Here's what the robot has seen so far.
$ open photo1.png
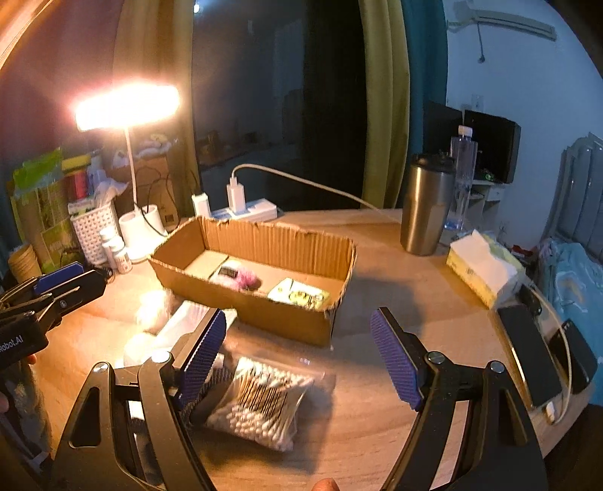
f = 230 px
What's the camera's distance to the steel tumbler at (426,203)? roughly 31.7cm
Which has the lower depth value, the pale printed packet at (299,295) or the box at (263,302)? the box
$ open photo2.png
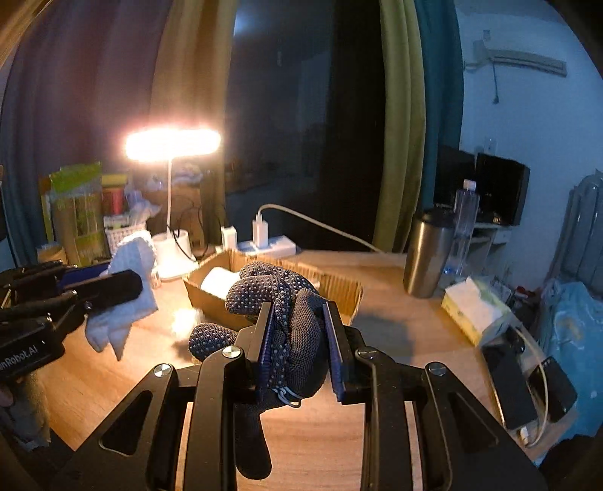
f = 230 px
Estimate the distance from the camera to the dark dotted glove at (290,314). roughly 11.6cm
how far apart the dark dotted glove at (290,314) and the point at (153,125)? roughly 69.8cm
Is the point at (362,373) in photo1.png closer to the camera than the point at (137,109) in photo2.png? yes
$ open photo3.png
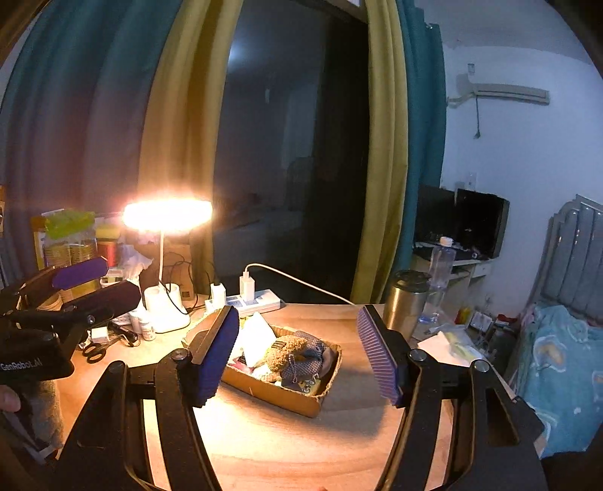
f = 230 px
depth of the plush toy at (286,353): roughly 32.1cm
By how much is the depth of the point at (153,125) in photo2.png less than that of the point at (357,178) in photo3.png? 52.8cm
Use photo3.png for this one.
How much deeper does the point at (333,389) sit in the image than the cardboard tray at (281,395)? roughly 6.5cm
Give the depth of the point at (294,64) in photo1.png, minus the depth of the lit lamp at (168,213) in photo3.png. 35.2cm
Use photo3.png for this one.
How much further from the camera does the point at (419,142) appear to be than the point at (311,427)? roughly 68.7cm
